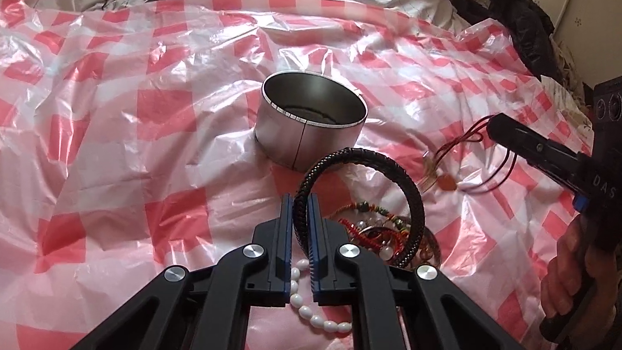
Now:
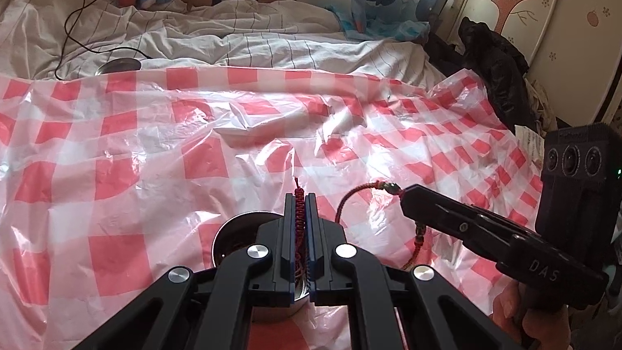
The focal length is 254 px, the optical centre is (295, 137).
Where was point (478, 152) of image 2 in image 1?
[505, 88]
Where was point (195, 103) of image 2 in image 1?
[241, 16]
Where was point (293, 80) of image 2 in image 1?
[328, 7]
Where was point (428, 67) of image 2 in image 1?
[456, 18]
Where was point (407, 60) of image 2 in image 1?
[435, 8]
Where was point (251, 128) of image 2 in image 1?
[293, 31]
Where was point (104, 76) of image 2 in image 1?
[153, 3]
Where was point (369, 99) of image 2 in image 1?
[399, 32]
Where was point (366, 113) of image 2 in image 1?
[397, 41]
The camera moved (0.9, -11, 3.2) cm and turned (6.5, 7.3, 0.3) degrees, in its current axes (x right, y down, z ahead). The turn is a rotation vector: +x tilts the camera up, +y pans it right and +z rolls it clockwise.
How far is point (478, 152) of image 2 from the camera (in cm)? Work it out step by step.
Same point in image 1: (505, 88)
Lens distortion: too large to triangulate
Depth by eye ≈ 54.3 cm
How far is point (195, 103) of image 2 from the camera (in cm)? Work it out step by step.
Same point in image 1: (241, 16)
Lens distortion: too large to triangulate
Depth by eye ≈ 37.0 cm
